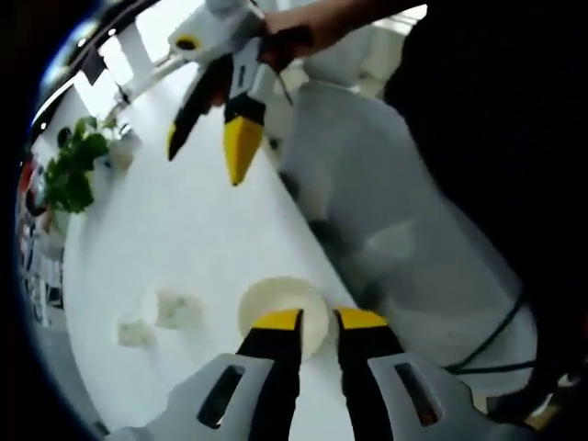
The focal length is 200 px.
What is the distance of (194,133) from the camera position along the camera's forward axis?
0.400m

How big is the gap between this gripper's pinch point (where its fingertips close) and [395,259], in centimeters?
12.5

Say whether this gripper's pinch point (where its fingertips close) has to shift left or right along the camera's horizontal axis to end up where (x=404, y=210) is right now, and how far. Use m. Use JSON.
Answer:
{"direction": "right", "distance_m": 0.095}

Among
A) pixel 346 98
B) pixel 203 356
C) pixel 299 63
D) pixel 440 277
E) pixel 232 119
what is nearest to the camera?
pixel 232 119

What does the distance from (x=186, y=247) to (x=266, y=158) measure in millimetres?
211

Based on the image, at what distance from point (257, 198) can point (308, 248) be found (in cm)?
11.6

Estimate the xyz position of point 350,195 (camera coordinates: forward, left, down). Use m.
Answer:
(0.230, -0.044, -0.037)

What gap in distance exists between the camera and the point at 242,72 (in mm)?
104

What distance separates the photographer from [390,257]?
21.1 centimetres

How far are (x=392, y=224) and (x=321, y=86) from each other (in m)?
0.186

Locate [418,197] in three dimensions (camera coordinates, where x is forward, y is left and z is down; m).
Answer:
(0.169, -0.101, -0.028)

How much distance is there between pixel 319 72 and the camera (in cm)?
82.4

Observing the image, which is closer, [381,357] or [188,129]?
[381,357]

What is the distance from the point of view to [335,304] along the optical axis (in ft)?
0.762

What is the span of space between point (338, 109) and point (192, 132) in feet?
1.390

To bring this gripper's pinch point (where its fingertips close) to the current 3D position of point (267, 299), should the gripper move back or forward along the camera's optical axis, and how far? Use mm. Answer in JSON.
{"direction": "forward", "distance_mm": 22}

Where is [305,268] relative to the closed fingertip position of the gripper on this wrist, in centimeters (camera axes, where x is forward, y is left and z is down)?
(12.9, 0.9, 0.6)

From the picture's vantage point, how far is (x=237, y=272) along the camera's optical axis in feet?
0.842

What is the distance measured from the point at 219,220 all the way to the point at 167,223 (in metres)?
0.127

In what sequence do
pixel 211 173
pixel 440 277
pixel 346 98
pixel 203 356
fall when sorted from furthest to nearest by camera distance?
pixel 211 173 → pixel 203 356 → pixel 346 98 → pixel 440 277

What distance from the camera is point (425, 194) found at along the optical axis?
6.40 inches

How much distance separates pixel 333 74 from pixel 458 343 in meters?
1.099

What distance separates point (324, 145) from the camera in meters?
0.233

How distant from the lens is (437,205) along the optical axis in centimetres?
15.6

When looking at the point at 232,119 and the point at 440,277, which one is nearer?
the point at 232,119

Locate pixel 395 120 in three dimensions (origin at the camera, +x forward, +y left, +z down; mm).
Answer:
(162, -81, -104)
